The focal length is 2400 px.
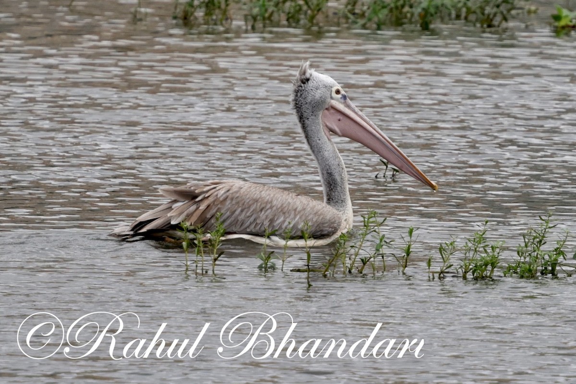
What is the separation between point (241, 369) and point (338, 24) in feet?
90.5

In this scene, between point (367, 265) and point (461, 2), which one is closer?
point (367, 265)

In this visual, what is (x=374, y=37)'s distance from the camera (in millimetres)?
35406

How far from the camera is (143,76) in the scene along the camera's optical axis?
93.8 feet

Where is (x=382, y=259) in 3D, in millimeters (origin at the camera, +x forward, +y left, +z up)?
(14141, -559, -398)

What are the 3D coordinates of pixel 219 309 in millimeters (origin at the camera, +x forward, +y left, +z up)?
(12289, 353, -604)

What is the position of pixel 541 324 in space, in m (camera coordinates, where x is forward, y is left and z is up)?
(12.08, -1.28, -0.67)

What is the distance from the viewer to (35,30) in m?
34.3

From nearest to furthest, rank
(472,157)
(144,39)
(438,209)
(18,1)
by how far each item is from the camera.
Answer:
1. (438,209)
2. (472,157)
3. (144,39)
4. (18,1)

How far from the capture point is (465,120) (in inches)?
984

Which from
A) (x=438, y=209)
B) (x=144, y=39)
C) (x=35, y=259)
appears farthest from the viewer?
(x=144, y=39)

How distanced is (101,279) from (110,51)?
59.9 feet

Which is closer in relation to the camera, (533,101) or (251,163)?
(251,163)

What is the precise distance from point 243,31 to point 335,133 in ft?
61.8

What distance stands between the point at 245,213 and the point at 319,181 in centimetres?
444

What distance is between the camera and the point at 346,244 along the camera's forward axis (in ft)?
51.7

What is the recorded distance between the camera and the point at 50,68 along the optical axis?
95.4 feet

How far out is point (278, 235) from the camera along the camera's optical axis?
15.6 metres

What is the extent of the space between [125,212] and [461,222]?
2395mm

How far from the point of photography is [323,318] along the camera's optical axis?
12094 millimetres

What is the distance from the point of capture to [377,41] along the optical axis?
3475 centimetres

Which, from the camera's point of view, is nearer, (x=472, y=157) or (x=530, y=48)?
(x=472, y=157)

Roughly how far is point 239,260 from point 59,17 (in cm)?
2224
